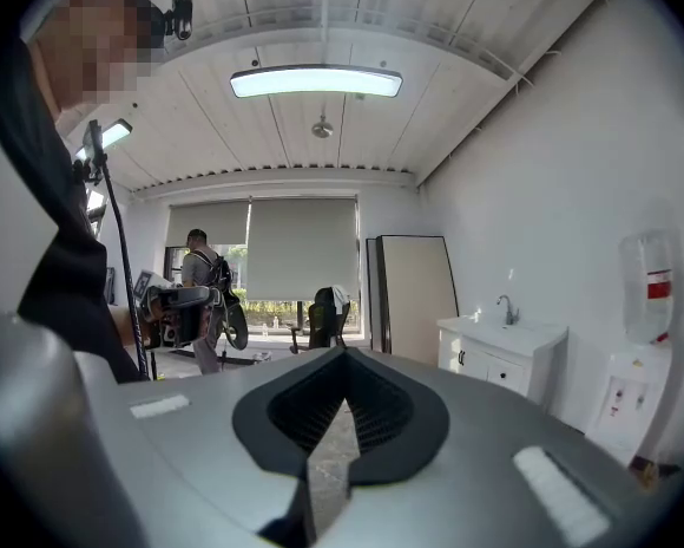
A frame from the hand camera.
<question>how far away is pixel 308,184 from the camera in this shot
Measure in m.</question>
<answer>roughly 2.524 metres</answer>
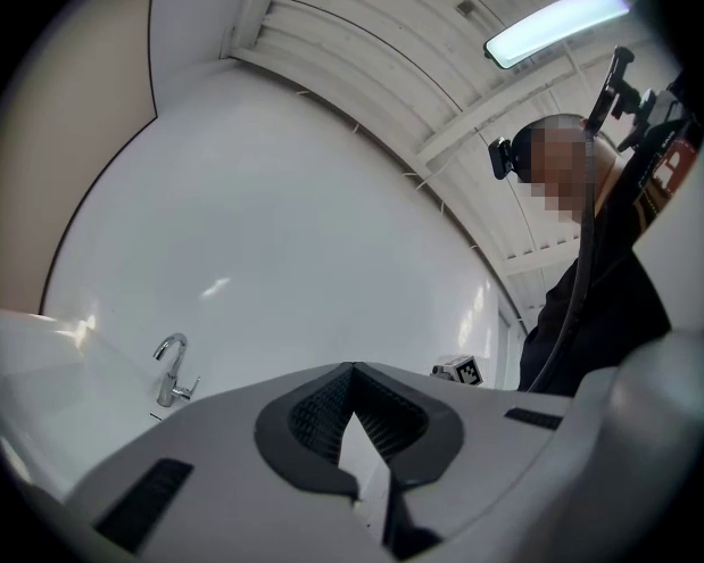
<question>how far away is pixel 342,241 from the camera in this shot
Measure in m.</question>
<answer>roughly 0.864 metres</answer>
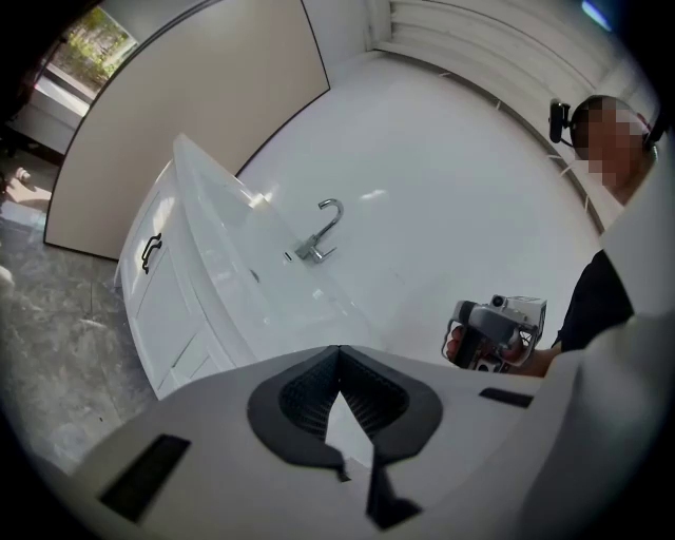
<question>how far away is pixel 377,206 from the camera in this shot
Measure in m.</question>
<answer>roughly 0.680 metres</answer>
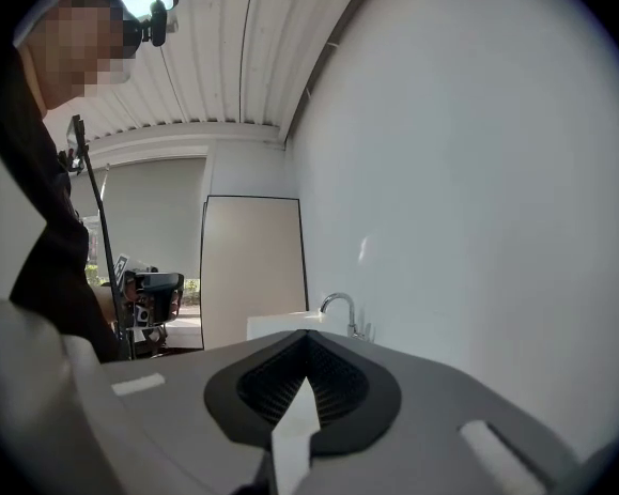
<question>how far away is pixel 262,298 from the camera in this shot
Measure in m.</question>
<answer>roughly 1.302 metres</answer>
